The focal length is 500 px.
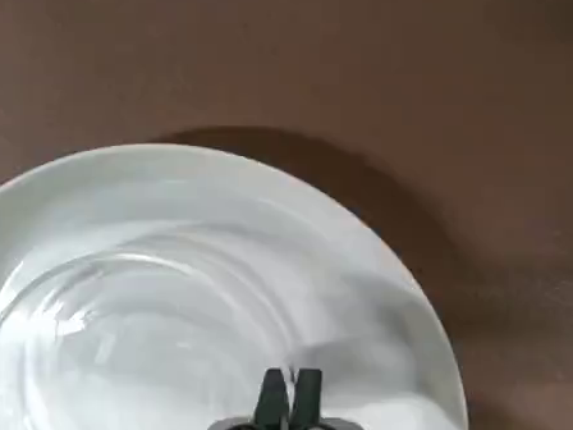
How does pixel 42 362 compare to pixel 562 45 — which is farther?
pixel 42 362

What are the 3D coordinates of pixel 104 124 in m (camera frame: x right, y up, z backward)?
(-0.060, 0.029, -0.168)

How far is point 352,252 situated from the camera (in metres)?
0.148

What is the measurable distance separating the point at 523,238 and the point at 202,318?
0.107 meters

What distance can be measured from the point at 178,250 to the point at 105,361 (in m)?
0.049

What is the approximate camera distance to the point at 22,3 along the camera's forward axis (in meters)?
0.168

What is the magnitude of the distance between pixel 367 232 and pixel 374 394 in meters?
0.054

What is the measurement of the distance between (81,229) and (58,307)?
3.0cm

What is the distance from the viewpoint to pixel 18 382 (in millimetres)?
174

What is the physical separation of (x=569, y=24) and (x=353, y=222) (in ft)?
0.295

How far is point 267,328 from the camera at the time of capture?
16.0 cm

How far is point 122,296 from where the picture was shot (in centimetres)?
16.5

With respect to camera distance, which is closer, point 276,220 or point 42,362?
point 276,220

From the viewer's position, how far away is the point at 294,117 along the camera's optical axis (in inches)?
6.31

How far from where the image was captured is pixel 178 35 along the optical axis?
16.3cm

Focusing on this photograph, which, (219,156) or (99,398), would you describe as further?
(99,398)

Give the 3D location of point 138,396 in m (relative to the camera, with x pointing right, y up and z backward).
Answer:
(-0.050, -0.062, -0.170)

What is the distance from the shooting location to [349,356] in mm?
156

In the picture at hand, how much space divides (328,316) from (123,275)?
6.7 centimetres

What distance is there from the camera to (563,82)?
0.149 m

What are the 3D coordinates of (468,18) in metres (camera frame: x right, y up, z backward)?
(0.056, 0.060, -0.151)
